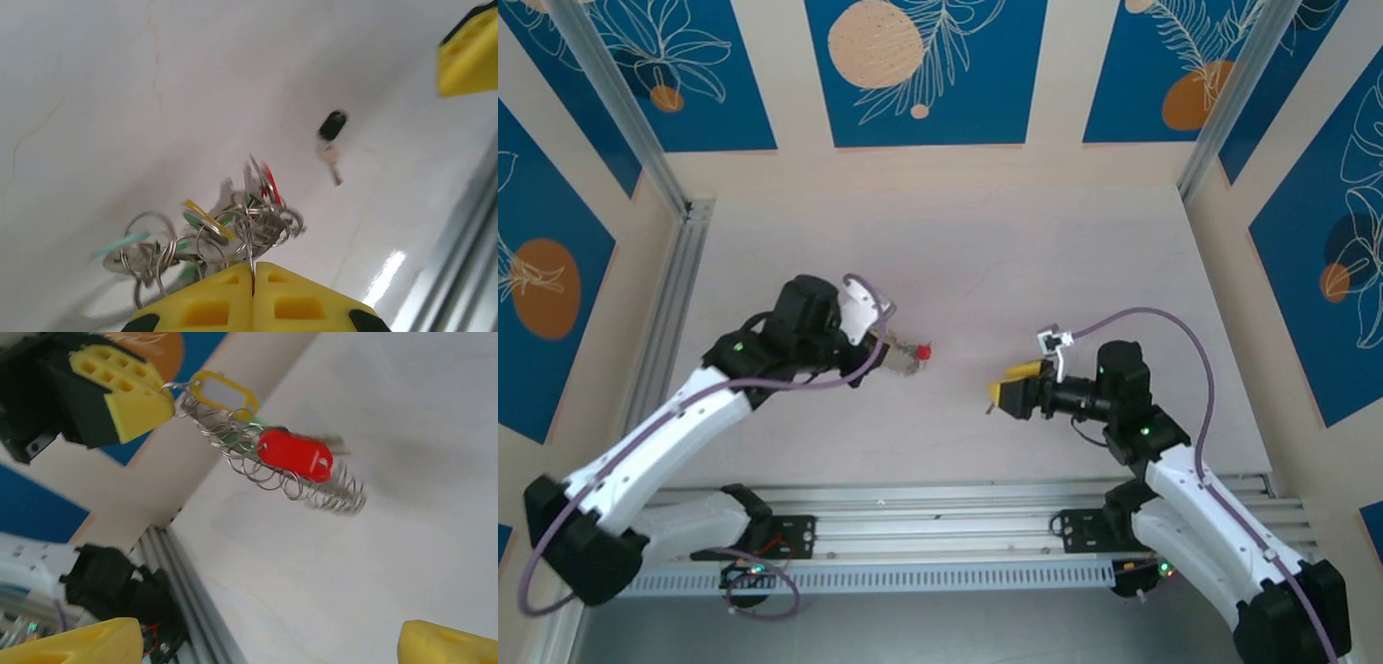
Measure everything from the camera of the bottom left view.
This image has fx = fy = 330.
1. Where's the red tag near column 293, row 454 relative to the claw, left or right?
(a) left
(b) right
(b)
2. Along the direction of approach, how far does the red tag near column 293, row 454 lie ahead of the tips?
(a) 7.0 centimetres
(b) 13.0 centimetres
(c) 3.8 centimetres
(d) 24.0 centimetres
(b)
